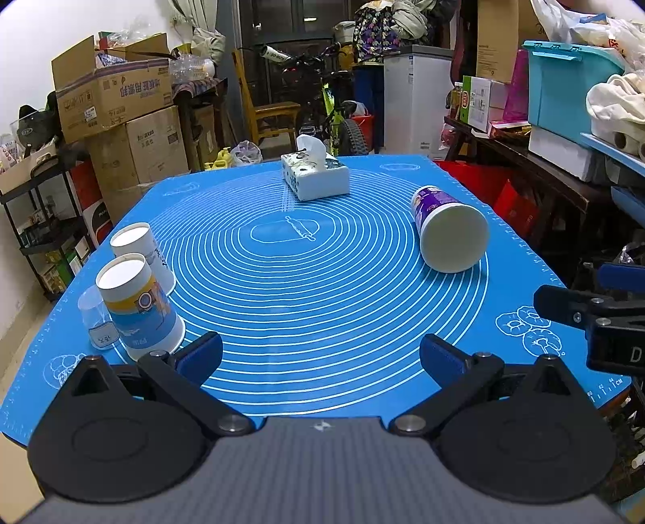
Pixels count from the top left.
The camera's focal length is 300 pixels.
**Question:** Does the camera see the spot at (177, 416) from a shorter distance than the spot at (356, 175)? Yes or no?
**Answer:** yes

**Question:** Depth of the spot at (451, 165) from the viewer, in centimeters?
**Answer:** The range from the camera to the spot at (451, 165) is 109.9 centimetres.

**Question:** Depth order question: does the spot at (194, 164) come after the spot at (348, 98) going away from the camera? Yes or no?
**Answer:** no

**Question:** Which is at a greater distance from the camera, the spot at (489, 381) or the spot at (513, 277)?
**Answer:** From the camera's viewpoint, the farther of the spot at (489, 381) and the spot at (513, 277) is the spot at (513, 277).

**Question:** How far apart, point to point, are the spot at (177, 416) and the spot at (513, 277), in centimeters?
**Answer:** The real-world distance between the spot at (177, 416) and the spot at (513, 277) is approximately 36.3 centimetres.

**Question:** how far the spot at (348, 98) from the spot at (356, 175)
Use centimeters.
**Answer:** A straight line from the spot at (348, 98) to the spot at (356, 175) would be 218.0 centimetres long.

